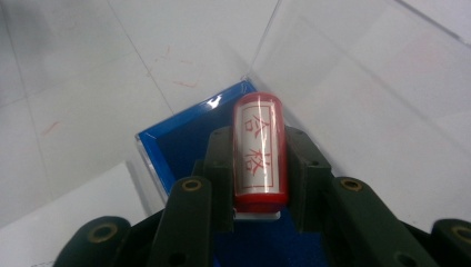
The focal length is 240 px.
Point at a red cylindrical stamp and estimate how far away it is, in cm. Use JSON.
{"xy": [260, 186], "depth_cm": 8.2}
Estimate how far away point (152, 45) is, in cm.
21.2
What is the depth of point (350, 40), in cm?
20.8
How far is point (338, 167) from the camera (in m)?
0.158
